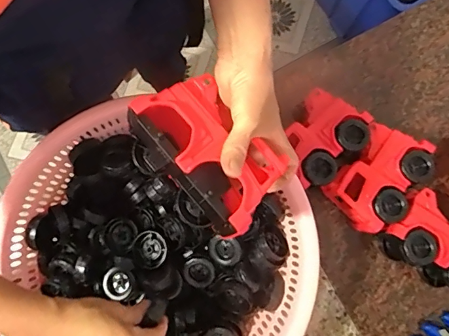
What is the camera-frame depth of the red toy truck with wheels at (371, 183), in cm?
61.9
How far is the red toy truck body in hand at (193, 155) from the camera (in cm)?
40.7
